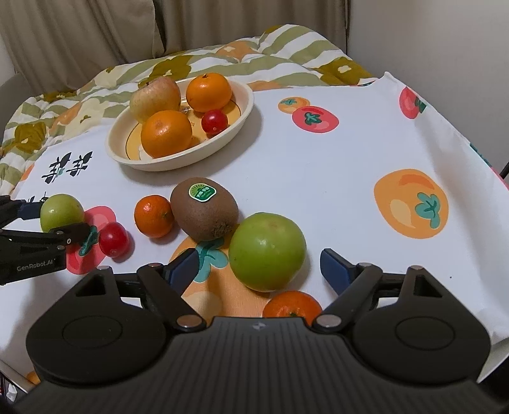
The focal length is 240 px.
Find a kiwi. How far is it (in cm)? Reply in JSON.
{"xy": [204, 213], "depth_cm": 17.0}
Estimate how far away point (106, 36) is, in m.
0.917
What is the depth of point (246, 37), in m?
1.135
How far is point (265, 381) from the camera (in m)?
0.037
